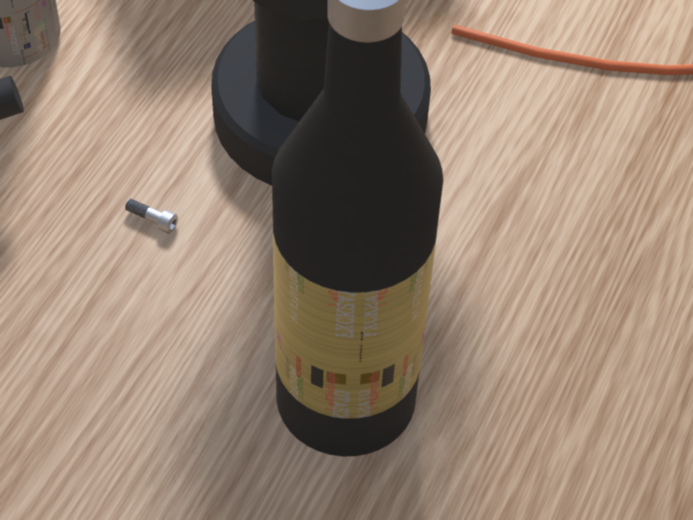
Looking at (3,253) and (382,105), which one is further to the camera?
(3,253)

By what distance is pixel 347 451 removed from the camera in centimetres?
78.0

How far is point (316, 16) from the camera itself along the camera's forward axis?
0.777m

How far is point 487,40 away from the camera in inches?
37.91

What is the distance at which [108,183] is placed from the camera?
89.0 cm

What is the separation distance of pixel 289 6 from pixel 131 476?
0.259 meters

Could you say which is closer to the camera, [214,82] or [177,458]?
[177,458]

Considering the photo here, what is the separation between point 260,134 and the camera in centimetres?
87.0

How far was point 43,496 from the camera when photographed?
76.6 cm

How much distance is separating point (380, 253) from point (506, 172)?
278mm

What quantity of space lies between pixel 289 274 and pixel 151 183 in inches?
9.38

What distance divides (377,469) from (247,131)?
0.719 feet

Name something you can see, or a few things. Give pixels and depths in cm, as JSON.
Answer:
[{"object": "bottle", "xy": [354, 243], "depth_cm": 63.4}]

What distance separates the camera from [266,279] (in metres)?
0.851

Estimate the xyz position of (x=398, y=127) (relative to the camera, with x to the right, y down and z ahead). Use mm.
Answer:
(21, -55, 615)

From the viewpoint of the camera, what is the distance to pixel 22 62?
3.067 ft

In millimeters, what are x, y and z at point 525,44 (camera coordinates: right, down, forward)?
(115, -139, 959)

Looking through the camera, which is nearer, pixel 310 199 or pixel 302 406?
pixel 310 199
